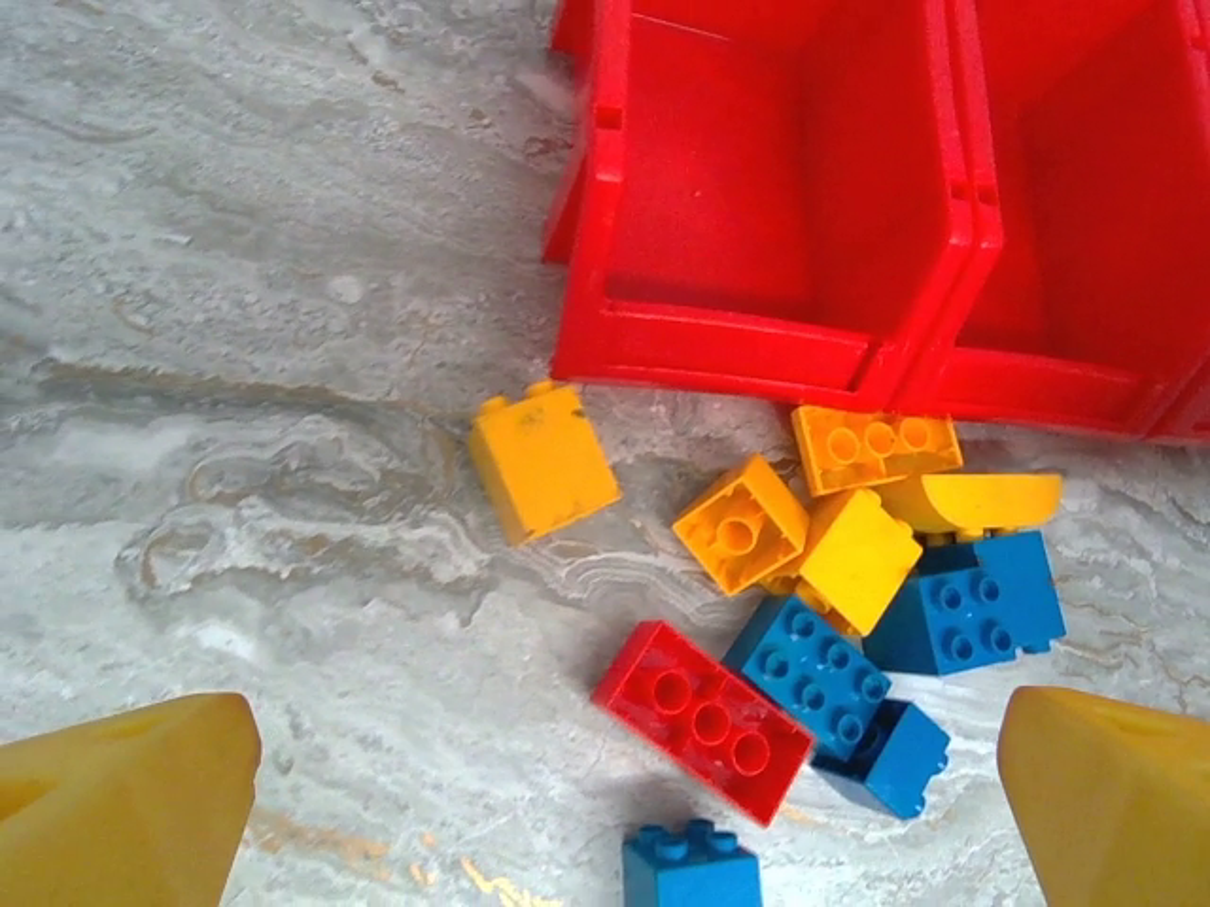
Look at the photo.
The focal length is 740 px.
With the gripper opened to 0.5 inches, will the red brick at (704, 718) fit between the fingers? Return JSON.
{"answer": false}
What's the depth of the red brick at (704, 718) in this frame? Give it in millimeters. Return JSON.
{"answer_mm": 232}
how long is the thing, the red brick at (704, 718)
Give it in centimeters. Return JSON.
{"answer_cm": 6.7}
